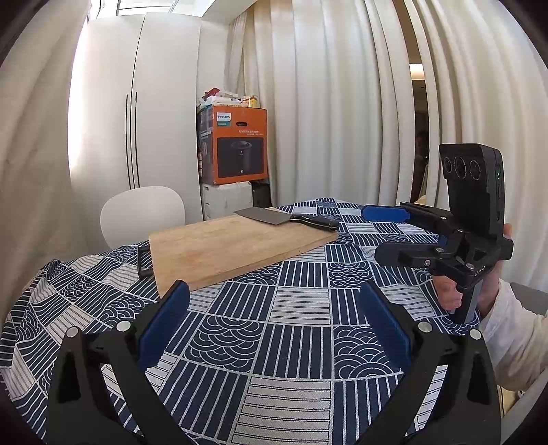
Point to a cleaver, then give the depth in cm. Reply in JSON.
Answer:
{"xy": [274, 216], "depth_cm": 50.9}

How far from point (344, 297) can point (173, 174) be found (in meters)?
1.366

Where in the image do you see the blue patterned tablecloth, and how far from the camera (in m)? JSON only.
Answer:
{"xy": [294, 308], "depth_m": 0.237}

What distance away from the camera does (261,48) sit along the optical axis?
1209mm

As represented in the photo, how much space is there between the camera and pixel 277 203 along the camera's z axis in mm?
1532

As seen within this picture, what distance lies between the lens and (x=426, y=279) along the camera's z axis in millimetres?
259

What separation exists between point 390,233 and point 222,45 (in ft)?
6.062

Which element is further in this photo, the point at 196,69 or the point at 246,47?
the point at 246,47

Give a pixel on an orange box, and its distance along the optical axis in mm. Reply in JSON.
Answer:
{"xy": [239, 147], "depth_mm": 1305}

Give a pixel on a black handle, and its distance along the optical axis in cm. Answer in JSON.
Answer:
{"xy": [143, 262], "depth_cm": 32.8}

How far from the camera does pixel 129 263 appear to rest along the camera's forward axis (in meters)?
0.323

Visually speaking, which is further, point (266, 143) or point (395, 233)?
point (266, 143)

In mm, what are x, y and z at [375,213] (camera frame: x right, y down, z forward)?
(115, -11, 219)

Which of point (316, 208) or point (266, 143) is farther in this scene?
point (266, 143)

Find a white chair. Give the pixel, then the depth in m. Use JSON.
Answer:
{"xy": [142, 213], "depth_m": 0.743}

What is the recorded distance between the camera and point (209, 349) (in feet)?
0.574

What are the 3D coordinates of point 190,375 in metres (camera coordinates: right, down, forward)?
(-0.074, 0.136, 0.142)

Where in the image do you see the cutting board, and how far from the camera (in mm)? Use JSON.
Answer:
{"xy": [233, 246], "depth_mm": 368}

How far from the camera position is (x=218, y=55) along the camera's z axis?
4.172 ft

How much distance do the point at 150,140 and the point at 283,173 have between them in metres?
0.929

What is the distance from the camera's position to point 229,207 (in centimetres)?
134.8

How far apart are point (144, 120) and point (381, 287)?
146.6cm

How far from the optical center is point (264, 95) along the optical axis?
1340 millimetres
